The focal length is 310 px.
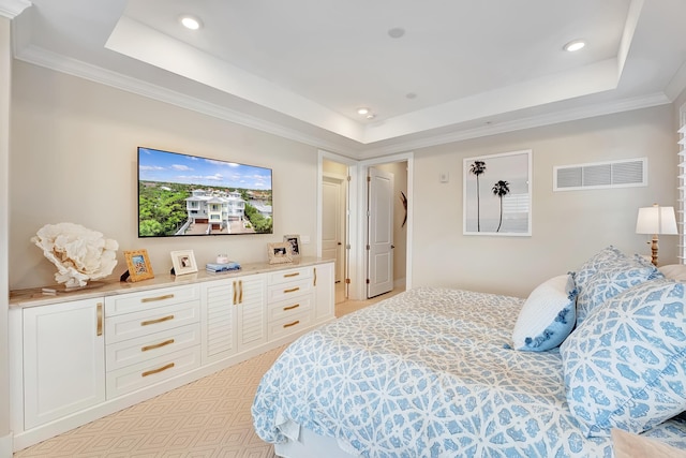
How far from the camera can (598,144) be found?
307cm

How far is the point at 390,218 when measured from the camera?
5562mm

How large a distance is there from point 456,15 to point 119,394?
3.49m

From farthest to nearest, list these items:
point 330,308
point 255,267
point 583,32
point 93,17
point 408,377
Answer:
point 330,308, point 255,267, point 583,32, point 93,17, point 408,377

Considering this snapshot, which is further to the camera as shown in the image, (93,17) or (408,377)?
(93,17)

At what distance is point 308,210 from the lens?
414 cm

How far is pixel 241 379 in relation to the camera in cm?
260

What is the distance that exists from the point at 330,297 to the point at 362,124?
2389 mm

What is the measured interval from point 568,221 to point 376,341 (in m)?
2.81

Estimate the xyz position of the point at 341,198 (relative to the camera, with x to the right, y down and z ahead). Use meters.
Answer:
(-0.03, -0.58, 5.89)

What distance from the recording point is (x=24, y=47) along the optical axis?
2029 millimetres

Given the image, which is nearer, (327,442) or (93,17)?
(327,442)

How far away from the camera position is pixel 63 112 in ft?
7.37

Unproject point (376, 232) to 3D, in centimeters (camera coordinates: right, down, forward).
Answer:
(57, 5, 520)

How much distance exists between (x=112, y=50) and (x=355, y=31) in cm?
171

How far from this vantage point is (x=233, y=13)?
2102 millimetres

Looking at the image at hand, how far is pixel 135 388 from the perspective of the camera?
7.26ft

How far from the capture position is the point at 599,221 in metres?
3.06

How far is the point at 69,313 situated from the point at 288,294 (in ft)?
5.94

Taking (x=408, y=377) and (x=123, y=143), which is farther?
(x=123, y=143)

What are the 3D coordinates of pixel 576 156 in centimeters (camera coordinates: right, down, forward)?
(241, -75, 318)

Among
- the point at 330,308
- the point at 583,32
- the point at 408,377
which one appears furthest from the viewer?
the point at 330,308

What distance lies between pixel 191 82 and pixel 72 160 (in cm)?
107
